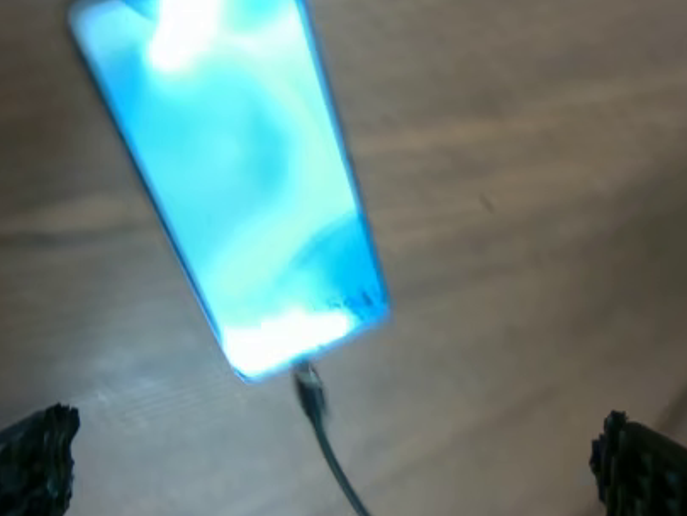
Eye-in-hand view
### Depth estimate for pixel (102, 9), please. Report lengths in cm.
17.0

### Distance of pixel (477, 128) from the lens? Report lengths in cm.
24.3

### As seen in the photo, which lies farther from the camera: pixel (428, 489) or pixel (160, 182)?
pixel (428, 489)

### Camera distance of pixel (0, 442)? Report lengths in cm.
7.7

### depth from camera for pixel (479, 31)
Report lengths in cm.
22.6

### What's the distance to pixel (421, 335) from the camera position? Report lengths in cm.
27.7

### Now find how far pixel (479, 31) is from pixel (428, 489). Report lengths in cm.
25.0

